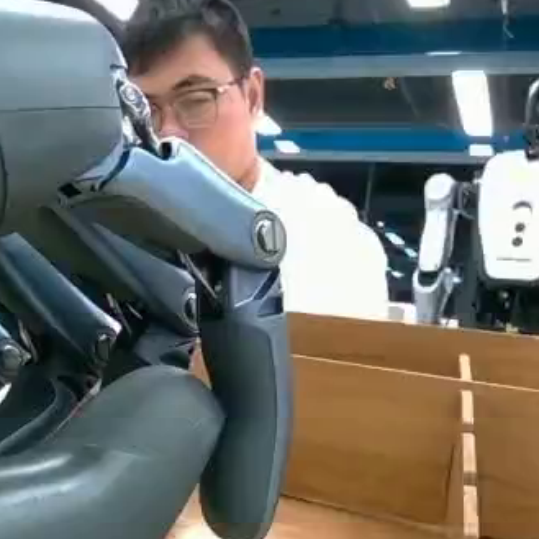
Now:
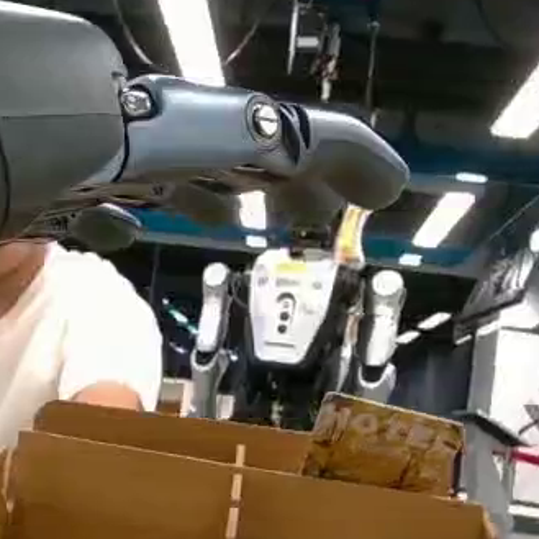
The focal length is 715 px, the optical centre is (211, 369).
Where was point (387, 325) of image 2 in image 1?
out of view
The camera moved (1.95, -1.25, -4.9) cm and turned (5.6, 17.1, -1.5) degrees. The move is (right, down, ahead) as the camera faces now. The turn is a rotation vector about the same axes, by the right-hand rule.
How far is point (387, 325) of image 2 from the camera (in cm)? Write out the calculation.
Same point in image 1: out of view, so can't triangulate
Depth ≈ 215.7 cm
